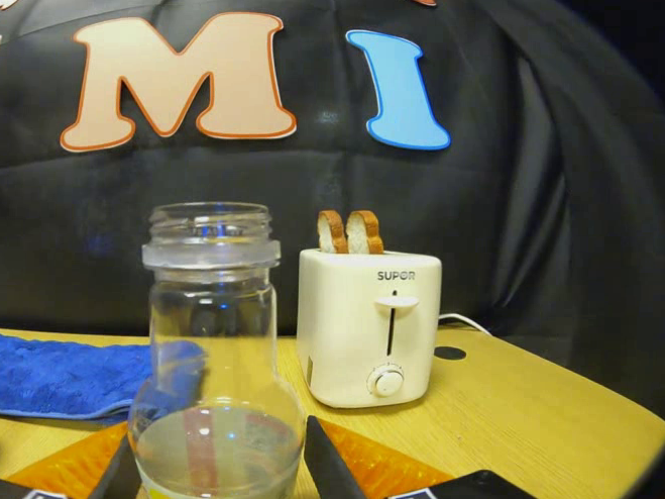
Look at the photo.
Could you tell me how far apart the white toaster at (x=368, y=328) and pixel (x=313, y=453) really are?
17.5 centimetres

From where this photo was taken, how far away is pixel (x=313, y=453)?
11.7 centimetres

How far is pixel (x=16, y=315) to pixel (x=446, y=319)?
86.4 centimetres

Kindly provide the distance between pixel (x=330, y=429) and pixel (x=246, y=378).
6.5 centimetres

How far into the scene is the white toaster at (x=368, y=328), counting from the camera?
28.7 centimetres

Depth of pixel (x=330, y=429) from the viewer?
12.2 centimetres

